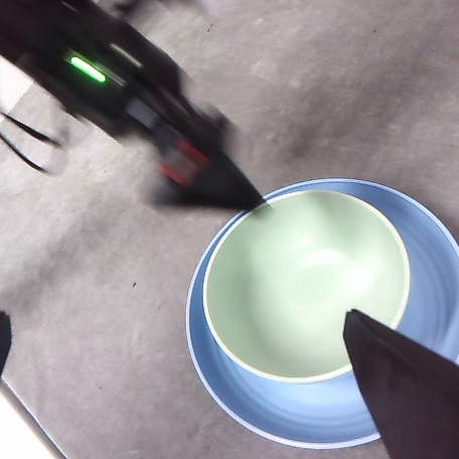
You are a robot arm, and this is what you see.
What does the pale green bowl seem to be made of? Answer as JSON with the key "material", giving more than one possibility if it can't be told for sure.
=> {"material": "glazed ceramic or smooth plastic"}
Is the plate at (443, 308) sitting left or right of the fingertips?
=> right
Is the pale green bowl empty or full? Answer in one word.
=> Empty
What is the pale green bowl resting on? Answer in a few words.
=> A blue plate
